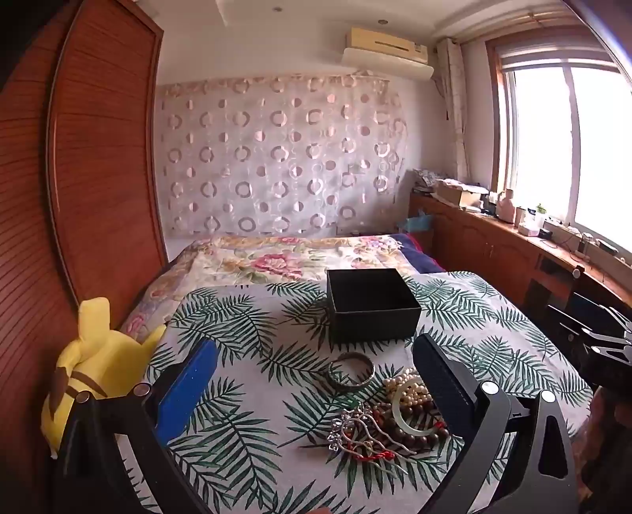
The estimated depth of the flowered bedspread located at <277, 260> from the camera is 1.30 m.
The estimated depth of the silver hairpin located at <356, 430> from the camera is 0.22 m.
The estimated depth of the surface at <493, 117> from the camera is 1.34 m.
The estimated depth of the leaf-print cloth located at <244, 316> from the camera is 0.40 m.
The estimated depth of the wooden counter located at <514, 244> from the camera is 1.10 m.
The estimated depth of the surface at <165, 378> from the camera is 0.07 m.
